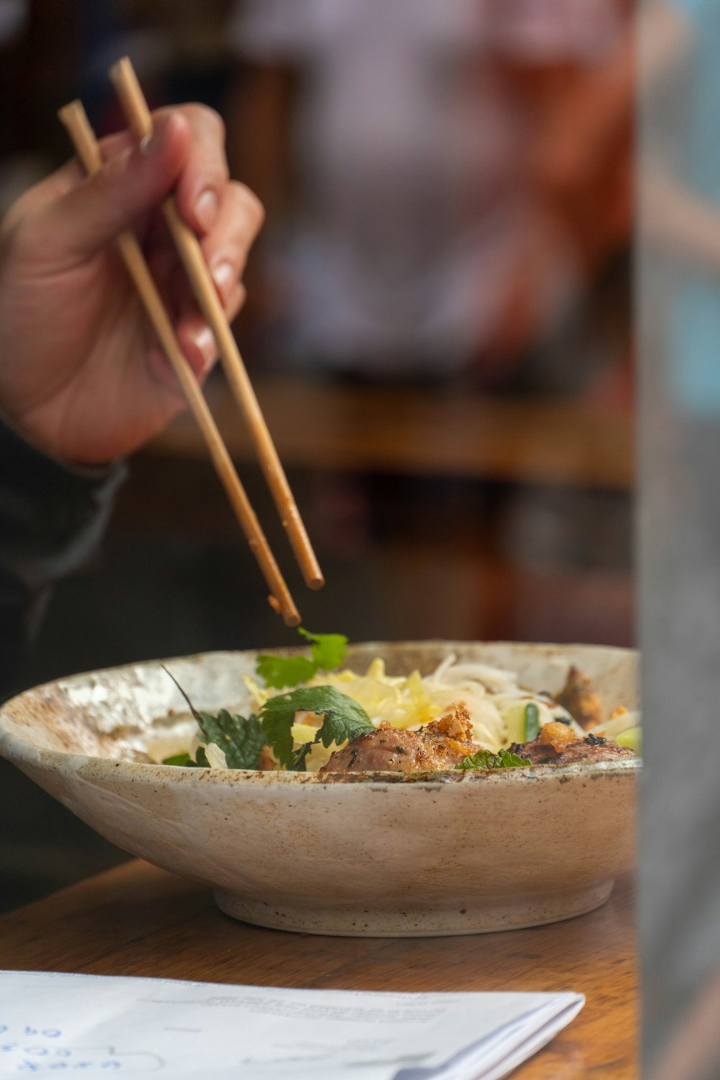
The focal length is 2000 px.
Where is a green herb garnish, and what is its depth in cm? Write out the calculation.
Position in the image: (320, 704)
Edge pixels: (263, 731), (363, 710)
Size in pixels = √((363 − 263)² + (731 − 710)²) = 102 px
Physical size ≈ 3.3 cm
Depth = focal length × physical size / size in pixels = 2000 × 3.3 / 102 = 64.7 cm
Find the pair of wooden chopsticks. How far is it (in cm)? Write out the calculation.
Position in the image: (224, 347)
Edge pixels: (111, 70), (297, 623)
Size in pixels = √((297 − 111)² + (623 − 70)²) = 583 px
Physical size ≈ 22.0 cm
Depth = focal length × physical size / size in pixels = 2000 × 22.0 / 583 = 75.5 cm
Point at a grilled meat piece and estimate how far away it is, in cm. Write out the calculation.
Position in the image: (408, 747)
Edge pixels: (320, 770), (471, 734)
Size in pixels = √((471 − 320)² + (770 − 734)²) = 155 px
Physical size ≈ 4.6 cm
Depth = focal length × physical size / size in pixels = 2000 × 4.6 / 155 = 59.4 cm
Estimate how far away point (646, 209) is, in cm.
40.3
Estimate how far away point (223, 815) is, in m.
0.560
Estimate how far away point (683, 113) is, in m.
0.405
